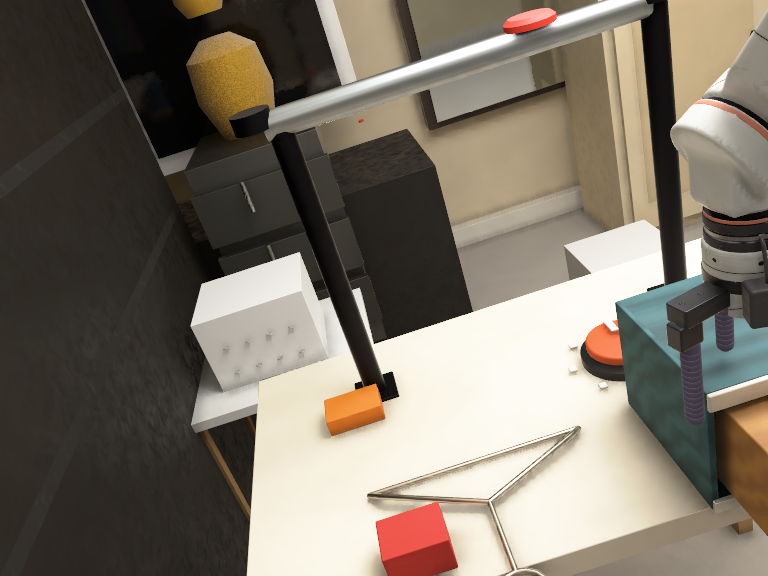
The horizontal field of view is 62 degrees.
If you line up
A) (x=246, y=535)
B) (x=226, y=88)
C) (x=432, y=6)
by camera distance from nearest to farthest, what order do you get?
1. (x=246, y=535)
2. (x=226, y=88)
3. (x=432, y=6)

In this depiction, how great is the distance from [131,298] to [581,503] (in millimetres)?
1161

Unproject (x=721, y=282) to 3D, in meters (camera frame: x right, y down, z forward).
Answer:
(0.280, -0.005, 0.533)

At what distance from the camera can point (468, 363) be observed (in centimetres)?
107.7

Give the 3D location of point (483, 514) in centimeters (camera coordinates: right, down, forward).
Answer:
(12.4, 28.2, 80.2)

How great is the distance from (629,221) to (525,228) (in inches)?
22.83

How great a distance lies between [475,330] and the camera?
1.155m

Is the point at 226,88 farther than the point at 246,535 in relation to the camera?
Yes

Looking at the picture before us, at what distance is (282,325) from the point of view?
1.678 meters

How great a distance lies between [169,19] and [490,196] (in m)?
1.665

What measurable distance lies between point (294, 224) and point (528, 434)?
4.514ft

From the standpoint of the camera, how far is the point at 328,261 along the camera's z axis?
37.34 inches

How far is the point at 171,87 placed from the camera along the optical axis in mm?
2316

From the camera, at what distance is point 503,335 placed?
1117 mm

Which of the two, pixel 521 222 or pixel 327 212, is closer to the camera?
pixel 327 212

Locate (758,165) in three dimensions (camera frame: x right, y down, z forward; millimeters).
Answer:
(265, -87, 456)

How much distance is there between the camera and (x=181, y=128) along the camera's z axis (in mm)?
2383

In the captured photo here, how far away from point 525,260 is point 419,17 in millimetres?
1145

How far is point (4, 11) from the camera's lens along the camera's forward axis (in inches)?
53.65

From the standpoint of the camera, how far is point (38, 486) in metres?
0.967

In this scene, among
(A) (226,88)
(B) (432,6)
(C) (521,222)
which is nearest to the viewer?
(A) (226,88)

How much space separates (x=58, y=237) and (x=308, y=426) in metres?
0.657

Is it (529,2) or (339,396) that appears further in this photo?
(529,2)
